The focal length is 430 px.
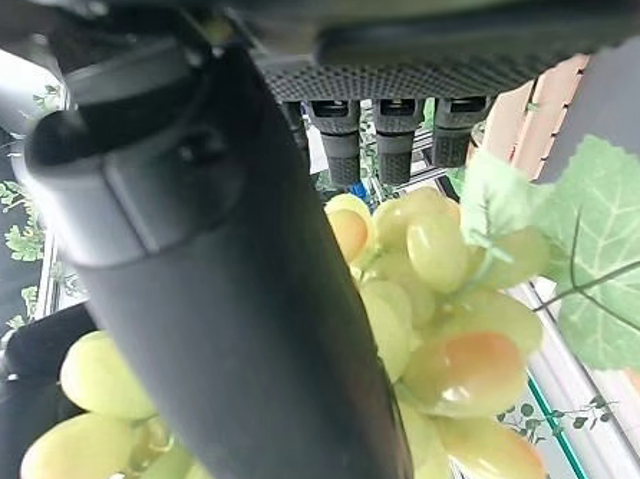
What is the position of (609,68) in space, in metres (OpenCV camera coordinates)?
(0.355, -0.212, 0.510)

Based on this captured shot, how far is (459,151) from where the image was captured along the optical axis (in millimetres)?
154

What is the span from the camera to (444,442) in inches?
4.85

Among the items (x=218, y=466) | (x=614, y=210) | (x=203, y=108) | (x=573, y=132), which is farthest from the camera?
(x=573, y=132)

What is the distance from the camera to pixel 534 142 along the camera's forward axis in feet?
2.138

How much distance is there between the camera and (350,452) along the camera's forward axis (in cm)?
7.9

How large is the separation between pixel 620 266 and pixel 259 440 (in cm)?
10.3

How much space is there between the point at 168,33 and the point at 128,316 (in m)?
0.039

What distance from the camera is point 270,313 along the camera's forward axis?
65 millimetres

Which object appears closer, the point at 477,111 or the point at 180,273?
the point at 180,273

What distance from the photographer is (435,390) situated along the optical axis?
4.62 inches

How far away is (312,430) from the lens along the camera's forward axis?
7.5 centimetres

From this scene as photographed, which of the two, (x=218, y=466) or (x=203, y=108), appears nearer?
(x=203, y=108)

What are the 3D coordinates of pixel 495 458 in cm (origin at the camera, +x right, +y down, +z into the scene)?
(4.8, 6.0, 11.9)

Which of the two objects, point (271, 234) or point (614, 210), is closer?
point (271, 234)

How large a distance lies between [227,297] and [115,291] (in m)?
0.015

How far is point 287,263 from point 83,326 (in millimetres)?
136

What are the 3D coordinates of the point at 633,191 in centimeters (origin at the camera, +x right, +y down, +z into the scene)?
(8.5, -1.3, 11.3)

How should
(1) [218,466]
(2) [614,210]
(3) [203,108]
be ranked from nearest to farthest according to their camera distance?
(3) [203,108]
(1) [218,466]
(2) [614,210]

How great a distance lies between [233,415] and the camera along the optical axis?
0.071 m

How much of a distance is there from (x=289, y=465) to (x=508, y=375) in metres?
0.068

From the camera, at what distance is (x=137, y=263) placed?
59mm
